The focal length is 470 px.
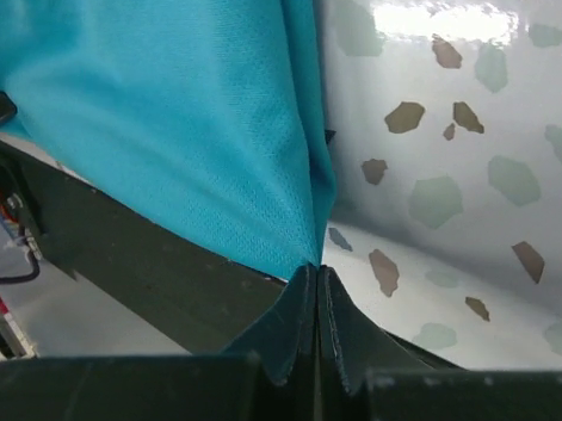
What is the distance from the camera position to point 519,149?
0.114 meters

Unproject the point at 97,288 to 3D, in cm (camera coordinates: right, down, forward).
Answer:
(-15.9, 6.7, 42.0)

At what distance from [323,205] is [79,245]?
0.298 metres

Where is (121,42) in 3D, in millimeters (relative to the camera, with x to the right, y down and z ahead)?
(-62, -65, 188)

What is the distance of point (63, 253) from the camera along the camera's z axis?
0.439 metres

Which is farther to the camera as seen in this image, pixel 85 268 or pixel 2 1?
pixel 85 268

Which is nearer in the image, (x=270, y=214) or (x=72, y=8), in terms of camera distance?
(x=270, y=214)

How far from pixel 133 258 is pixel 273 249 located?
19.1 cm

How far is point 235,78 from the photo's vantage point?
14.1 centimetres

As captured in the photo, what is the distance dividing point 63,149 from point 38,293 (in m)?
0.417

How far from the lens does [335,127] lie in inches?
6.04

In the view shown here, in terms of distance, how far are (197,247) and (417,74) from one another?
0.549 ft

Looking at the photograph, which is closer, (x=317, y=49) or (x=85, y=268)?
(x=317, y=49)

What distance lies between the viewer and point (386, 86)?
0.133m

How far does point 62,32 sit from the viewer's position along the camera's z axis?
0.719ft

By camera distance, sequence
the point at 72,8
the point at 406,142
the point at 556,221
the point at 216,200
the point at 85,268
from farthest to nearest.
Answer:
1. the point at 85,268
2. the point at 72,8
3. the point at 216,200
4. the point at 406,142
5. the point at 556,221

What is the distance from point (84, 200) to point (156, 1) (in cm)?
21.2

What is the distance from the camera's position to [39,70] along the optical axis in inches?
9.59

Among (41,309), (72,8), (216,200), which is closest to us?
(216,200)

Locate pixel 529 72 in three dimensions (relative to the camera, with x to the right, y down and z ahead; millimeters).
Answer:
(58, -32, 104)

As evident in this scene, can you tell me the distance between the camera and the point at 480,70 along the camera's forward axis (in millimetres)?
112

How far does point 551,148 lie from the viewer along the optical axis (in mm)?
109
